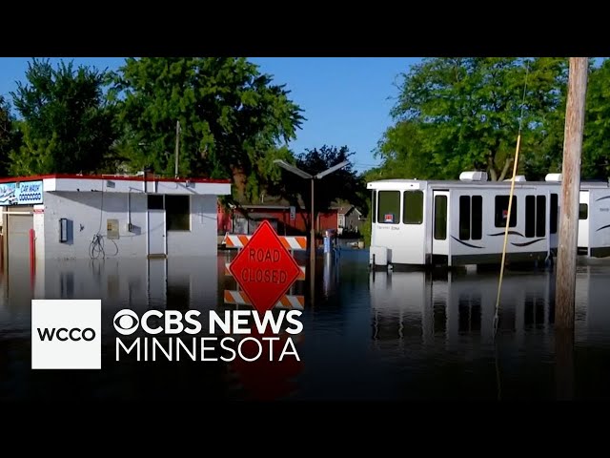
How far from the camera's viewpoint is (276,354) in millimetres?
11664

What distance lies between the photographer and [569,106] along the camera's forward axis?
12578 millimetres

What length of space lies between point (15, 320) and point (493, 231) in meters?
15.9

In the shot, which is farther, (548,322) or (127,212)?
(127,212)

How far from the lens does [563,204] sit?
506 inches

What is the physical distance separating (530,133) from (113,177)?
2364cm

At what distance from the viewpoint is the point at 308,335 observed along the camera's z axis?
13.4 meters

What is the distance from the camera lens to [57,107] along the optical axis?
2194 inches

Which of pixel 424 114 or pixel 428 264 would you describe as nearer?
pixel 428 264

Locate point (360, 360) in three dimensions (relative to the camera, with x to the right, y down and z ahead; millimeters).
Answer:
(705, 1656, 11266)

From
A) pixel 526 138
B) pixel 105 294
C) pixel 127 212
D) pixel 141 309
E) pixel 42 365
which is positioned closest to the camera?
pixel 42 365

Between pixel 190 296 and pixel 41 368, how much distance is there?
8731 millimetres

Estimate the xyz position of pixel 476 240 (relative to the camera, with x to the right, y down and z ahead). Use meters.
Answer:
(5.12, 0.36, 26.70)

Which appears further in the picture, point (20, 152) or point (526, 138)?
point (20, 152)

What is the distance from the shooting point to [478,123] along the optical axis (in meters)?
47.8

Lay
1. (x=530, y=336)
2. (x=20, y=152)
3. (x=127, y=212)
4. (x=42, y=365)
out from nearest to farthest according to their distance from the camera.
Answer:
(x=42, y=365), (x=530, y=336), (x=127, y=212), (x=20, y=152)

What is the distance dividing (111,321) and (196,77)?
127 ft

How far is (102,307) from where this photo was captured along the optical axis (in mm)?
17531

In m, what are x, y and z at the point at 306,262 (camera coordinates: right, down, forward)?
(0.05, 1.21, 31.83)

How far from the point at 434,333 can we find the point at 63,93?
47018 mm

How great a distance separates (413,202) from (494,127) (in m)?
23.4

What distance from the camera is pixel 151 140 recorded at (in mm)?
53000

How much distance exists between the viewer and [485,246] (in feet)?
88.4
